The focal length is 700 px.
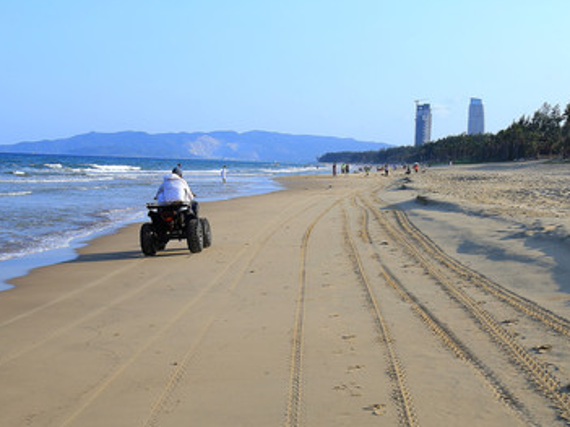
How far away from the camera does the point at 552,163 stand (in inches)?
2884

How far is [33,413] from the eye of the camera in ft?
14.5

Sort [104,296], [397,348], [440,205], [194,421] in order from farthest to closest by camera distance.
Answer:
[440,205], [104,296], [397,348], [194,421]

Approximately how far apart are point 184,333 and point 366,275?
3.69m

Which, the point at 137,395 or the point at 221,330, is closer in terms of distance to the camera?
the point at 137,395

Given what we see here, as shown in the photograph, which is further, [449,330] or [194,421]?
[449,330]

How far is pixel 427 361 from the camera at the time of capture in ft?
17.6

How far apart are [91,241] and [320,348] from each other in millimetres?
10680

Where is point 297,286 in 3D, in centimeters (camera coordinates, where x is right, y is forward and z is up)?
(17, 896, -94)

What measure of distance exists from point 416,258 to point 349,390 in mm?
6468

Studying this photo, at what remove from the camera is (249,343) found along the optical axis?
614 centimetres

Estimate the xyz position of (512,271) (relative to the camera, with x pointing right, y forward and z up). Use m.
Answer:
(2.92, 9.05, -0.76)

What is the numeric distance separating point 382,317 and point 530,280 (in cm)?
245

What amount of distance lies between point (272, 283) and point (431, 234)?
5.56 m

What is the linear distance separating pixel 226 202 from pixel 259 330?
2221 centimetres

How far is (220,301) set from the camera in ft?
26.8

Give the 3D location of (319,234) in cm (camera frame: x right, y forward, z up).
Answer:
(74, 1533, -47)

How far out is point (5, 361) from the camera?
572 centimetres

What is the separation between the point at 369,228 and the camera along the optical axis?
16.5 metres

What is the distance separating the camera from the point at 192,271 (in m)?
10.6

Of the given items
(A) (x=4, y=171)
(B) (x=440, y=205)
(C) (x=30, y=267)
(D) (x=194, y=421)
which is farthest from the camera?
(A) (x=4, y=171)

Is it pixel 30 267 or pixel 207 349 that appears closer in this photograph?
pixel 207 349

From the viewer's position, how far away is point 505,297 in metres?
7.62
